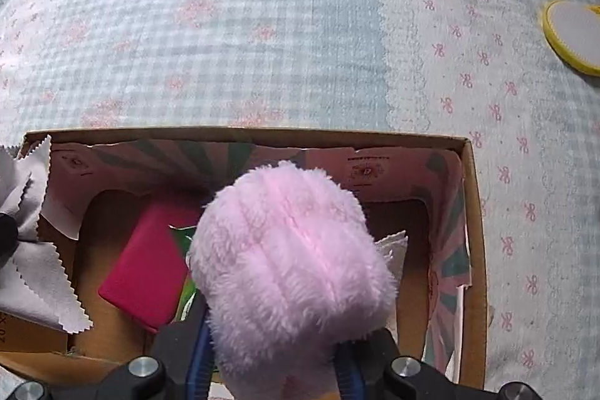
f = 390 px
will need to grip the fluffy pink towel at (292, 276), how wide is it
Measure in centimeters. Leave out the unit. 4.7
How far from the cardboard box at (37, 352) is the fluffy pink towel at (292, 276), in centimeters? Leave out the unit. 27.0
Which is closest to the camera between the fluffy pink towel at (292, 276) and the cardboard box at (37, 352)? fluffy pink towel
